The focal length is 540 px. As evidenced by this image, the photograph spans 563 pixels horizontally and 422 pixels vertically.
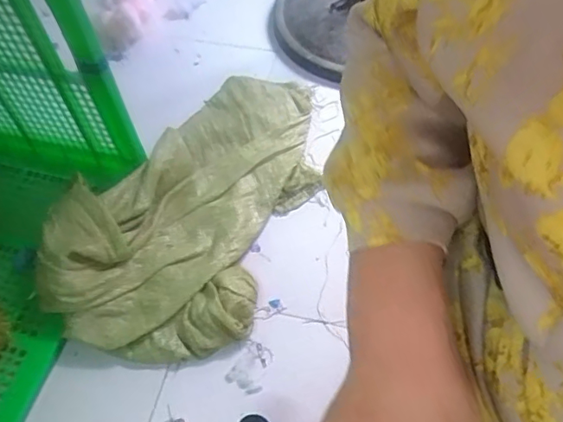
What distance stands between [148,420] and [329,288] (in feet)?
1.160

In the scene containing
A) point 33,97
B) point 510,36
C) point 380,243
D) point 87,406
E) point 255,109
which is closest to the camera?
point 510,36

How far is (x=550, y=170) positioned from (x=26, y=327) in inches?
35.19

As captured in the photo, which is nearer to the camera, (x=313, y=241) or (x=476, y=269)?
(x=476, y=269)

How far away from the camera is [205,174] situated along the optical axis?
102.2cm

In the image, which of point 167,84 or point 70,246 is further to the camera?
point 167,84

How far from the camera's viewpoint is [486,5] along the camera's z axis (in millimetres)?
211

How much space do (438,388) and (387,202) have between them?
0.322 feet

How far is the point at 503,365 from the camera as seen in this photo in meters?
0.311

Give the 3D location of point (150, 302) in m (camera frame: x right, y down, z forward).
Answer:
(-0.212, 0.147, 0.862)

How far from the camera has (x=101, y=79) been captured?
85.3 cm

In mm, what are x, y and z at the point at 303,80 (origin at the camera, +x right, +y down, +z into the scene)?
(49, -283, 1175)

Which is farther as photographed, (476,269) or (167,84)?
(167,84)

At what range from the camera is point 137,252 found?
88.5 cm

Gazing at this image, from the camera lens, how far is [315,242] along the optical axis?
95.3 centimetres

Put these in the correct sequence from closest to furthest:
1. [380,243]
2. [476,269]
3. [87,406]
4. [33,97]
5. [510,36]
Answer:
[510,36], [380,243], [476,269], [87,406], [33,97]

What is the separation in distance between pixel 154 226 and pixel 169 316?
174 millimetres

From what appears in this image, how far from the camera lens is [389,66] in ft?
1.079

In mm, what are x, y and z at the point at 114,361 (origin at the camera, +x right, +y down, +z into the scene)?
(-266, 239, 849)

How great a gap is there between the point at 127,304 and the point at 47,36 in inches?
17.03

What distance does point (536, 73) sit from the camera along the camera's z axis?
0.633ft

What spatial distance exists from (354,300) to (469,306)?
0.090m

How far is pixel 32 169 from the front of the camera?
104.4 centimetres
